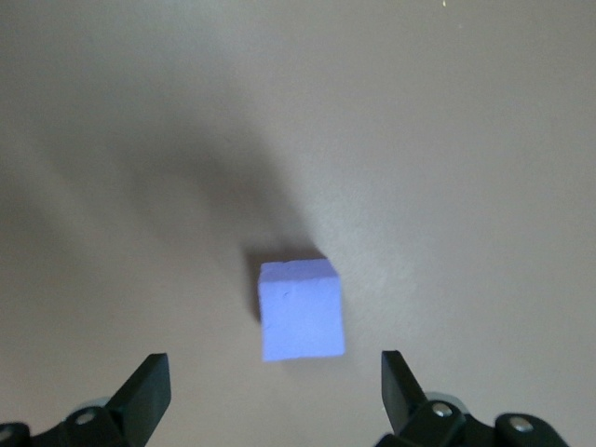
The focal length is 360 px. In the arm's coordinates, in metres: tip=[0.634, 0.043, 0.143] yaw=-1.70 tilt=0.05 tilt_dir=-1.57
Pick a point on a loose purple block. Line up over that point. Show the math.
Loose purple block: at (300, 310)
Spot straight below the gripper: (277, 295)
Gap right in the image ≈ 0.017 m
Gap up in the image ≈ -0.011 m
Image right, in the arm's axes = (cos(yaw), sin(yaw)) = (cos(-1.70), sin(-1.70)) = (-0.129, -0.992)
Image up, in the arm's axes = (-sin(yaw), cos(yaw)) = (0.992, -0.129)
Move = gap right × image right + gap up × image up = 0.017 × (-0.129, -0.992) + (-0.011) × (0.992, -0.129) = (-0.013, -0.015) m
Goal = tip + move = (0.634, 0.043) + (-0.013, -0.015) = (0.621, 0.028) m
Length of the move = √((-0.013)² + (-0.015)²) = 0.01985 m
Already lined up (within 0.02 m)? 0.01985 < 0.02, so yes
